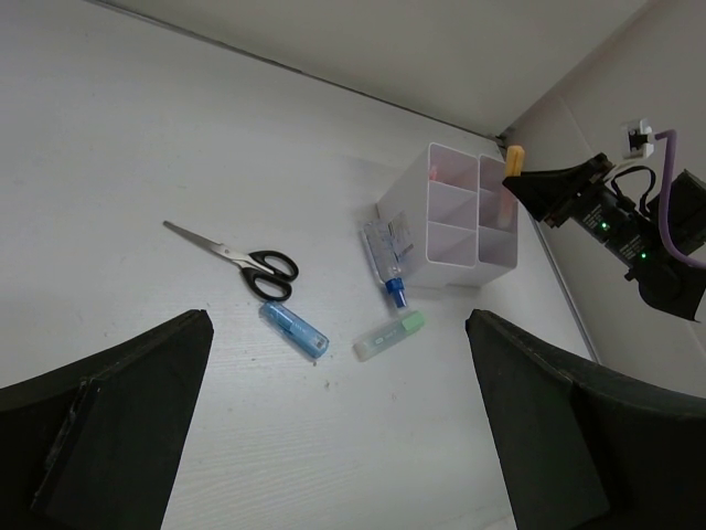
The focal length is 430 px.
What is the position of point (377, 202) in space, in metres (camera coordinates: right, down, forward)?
(0.033, -0.105, 0.663)

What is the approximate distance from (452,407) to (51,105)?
22.73 inches

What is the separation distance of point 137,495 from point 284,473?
0.34 m

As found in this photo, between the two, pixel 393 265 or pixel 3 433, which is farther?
pixel 393 265

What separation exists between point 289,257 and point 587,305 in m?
0.65

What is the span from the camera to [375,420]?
48.5 cm

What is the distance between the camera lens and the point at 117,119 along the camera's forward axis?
1.600 feet

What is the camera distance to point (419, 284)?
2.023 ft

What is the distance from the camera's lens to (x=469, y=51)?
772 mm

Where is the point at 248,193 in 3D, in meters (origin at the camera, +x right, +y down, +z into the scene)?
(-0.134, -0.097, 0.539)

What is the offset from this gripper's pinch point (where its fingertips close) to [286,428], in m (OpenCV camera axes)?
(-0.064, 0.140, 0.277)

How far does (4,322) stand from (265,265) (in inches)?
9.38

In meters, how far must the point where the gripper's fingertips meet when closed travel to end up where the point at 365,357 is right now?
0.38

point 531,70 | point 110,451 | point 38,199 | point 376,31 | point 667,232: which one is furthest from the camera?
point 531,70

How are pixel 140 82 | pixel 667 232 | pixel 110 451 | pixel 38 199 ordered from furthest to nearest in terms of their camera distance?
1. pixel 140 82
2. pixel 667 232
3. pixel 38 199
4. pixel 110 451

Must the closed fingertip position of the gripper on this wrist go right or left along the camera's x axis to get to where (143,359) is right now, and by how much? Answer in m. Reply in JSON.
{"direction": "left", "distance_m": 0.045}

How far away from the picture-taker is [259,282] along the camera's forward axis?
48.6cm

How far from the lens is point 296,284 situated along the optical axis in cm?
51.3

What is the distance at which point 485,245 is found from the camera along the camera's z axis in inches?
26.10

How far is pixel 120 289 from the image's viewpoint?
403mm

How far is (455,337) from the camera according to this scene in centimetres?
61.5

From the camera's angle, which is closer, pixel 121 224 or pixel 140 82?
pixel 121 224

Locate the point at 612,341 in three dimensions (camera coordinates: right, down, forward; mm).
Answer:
(492, 135, 820)

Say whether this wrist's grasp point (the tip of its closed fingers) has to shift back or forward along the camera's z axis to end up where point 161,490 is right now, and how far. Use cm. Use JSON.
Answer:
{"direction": "back", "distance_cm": 3.7}

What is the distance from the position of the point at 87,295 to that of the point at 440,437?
16.20 inches

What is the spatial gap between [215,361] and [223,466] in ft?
0.31

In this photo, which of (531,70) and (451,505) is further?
(531,70)
